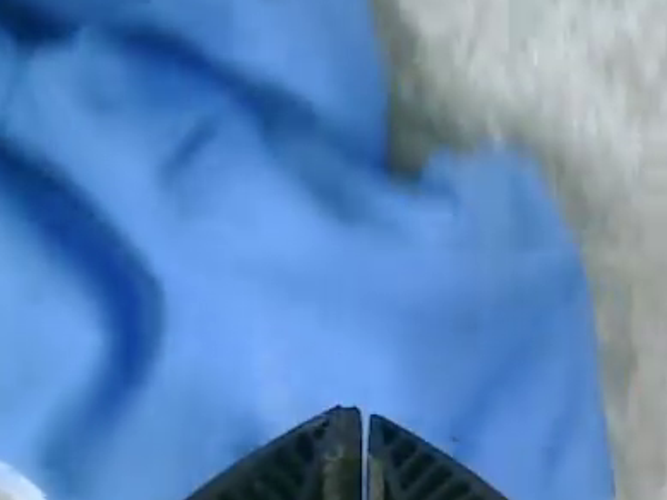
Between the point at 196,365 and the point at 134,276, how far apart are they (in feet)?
0.091

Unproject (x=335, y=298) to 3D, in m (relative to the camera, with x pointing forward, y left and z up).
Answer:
(0.192, 0.000, -0.012)

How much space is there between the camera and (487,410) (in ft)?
0.650

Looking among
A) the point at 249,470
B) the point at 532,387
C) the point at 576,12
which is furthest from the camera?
the point at 532,387

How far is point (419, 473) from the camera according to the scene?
115 millimetres

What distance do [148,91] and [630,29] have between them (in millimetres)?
110

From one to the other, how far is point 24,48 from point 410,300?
0.345 ft

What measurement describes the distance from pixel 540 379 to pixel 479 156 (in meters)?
0.060

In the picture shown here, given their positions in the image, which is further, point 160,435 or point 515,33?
point 160,435

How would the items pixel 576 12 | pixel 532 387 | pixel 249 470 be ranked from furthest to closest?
1. pixel 532 387
2. pixel 576 12
3. pixel 249 470

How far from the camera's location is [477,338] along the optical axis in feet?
0.629

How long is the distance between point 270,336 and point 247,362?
1.0cm

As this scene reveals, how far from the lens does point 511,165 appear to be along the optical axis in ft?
0.600

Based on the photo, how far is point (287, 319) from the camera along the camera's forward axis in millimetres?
196

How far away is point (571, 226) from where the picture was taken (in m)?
0.189

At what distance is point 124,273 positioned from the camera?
0.666 feet

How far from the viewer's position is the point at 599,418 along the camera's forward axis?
19.9 cm

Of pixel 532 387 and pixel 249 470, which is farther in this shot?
pixel 532 387

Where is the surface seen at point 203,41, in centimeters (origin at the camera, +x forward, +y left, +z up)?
(18.4, 2.9, 4.7)

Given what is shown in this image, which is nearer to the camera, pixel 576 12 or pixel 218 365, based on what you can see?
pixel 576 12

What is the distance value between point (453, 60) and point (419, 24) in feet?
0.036

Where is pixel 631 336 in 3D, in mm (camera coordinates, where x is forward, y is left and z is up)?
(198, -79, -23)

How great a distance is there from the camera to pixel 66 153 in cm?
19.2
